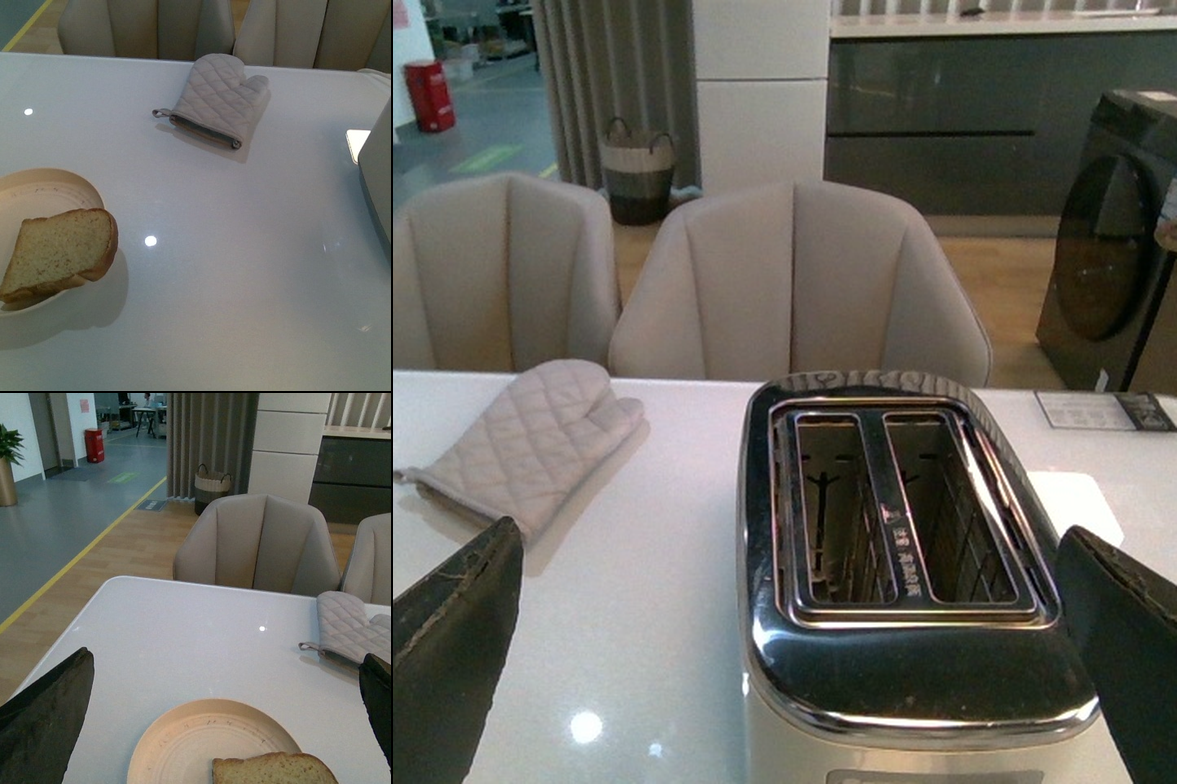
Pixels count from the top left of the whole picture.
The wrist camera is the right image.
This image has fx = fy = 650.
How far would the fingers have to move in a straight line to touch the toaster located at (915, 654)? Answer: It's 18.9 centimeters.
